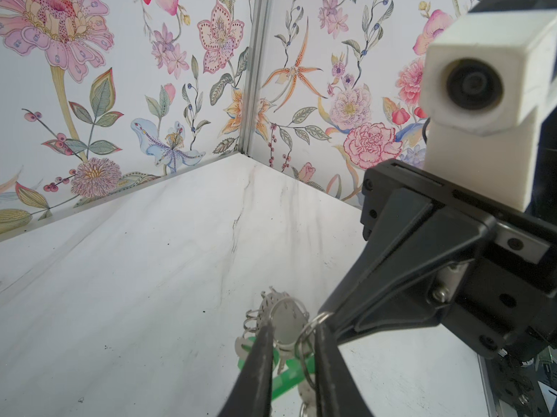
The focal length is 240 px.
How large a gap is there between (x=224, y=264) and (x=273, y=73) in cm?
58.5

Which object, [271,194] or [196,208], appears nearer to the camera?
[196,208]

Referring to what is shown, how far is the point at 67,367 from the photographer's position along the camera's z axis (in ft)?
0.932

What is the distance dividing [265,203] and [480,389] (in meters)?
0.497

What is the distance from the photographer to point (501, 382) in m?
0.345

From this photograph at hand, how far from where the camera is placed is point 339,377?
0.068m

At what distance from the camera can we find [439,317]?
0.131 m

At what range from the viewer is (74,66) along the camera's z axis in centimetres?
41.1

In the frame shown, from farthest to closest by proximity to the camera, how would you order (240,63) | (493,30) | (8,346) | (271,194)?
(240,63), (271,194), (8,346), (493,30)

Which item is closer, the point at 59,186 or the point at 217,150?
the point at 59,186

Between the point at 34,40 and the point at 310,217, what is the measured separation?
0.547 m

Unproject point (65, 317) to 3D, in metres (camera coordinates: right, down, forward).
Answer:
(-0.262, 0.126, 0.323)

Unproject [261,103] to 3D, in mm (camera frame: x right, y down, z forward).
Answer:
(-55, -329, 811)

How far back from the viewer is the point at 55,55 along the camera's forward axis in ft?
1.266

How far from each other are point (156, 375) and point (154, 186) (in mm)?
397

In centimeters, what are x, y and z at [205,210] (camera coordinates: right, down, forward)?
(-15.8, 0.3, 54.7)

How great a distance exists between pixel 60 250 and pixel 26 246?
4.6 cm

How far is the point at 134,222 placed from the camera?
477 mm

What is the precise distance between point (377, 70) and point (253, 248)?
52.8cm

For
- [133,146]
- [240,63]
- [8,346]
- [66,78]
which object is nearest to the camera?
[8,346]

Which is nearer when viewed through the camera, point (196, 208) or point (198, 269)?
point (198, 269)

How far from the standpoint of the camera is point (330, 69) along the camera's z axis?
668 millimetres

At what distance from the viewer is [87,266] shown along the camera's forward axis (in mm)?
384
